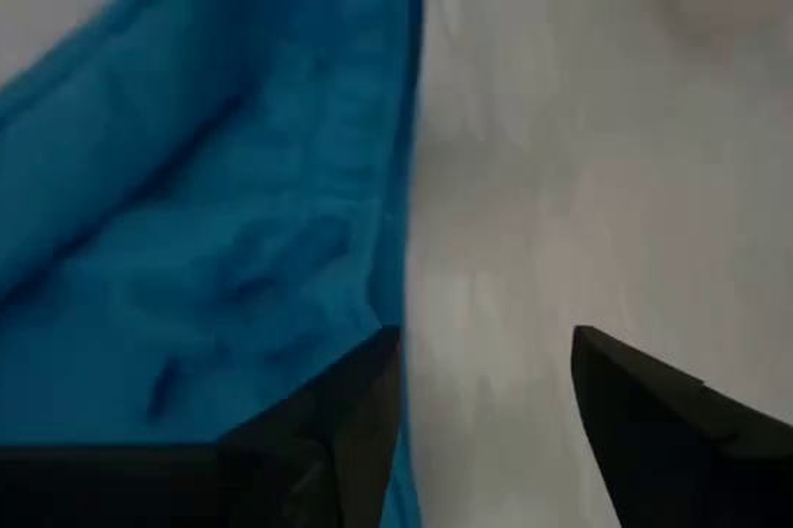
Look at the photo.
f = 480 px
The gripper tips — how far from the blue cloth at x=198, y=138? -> 16.4 cm
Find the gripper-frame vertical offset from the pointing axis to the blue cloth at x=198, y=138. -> 3.9 cm up
